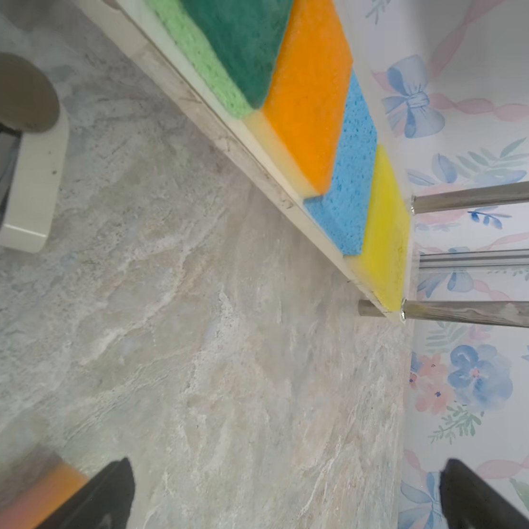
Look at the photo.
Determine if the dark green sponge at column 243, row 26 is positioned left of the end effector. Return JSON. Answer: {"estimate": true}
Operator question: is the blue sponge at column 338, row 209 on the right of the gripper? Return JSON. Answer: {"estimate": true}
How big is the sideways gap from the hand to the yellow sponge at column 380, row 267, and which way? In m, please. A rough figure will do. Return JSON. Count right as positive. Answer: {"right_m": 0.10}
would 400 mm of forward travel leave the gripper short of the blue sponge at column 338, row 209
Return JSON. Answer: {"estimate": false}
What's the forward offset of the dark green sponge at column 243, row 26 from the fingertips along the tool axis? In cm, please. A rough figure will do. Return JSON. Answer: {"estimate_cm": 12}
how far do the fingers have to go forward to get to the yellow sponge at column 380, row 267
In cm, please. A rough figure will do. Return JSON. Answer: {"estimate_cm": 23}
